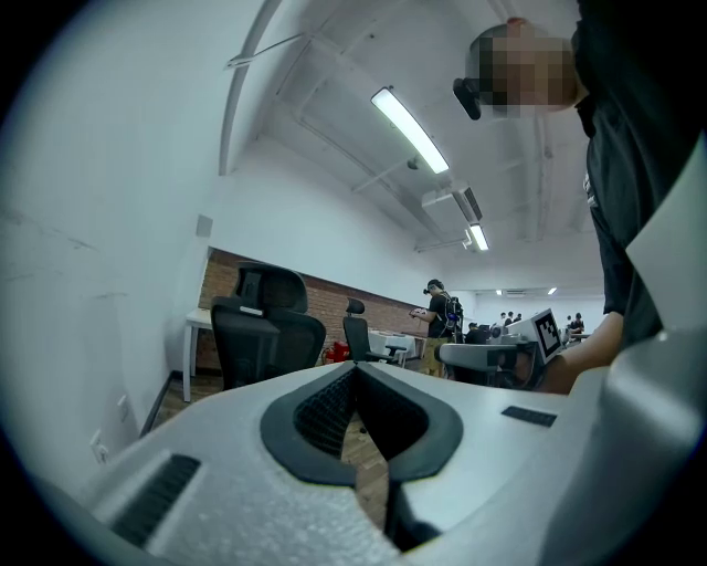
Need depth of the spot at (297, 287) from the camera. The spot at (297, 287) sits about 2.0 ft away.
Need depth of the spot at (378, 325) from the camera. Its depth is about 10.5 ft.
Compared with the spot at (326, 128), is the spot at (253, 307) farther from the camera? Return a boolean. false
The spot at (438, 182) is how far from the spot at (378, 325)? Approximately 9.4 ft.
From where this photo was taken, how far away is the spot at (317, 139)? It's roughly 6.2 ft from the lens.
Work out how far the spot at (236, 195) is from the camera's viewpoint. 5.3 ft.
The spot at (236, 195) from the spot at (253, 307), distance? Somewhere around 6.1 ft.
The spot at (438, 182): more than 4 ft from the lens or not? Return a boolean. true
